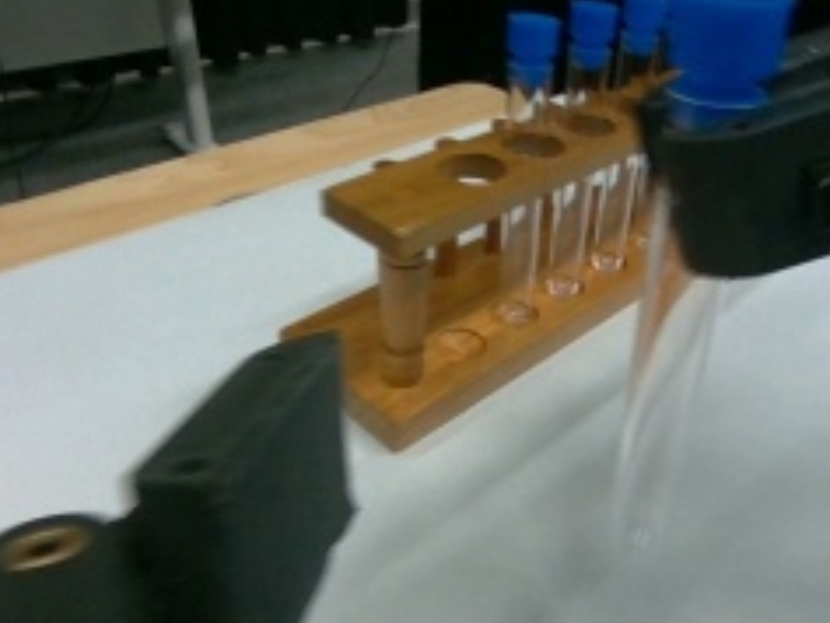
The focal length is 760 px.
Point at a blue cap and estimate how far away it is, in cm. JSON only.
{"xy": [726, 12], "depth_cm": 10.2}
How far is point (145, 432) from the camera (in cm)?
25.7
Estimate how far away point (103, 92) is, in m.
1.94
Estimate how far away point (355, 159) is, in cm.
47.5
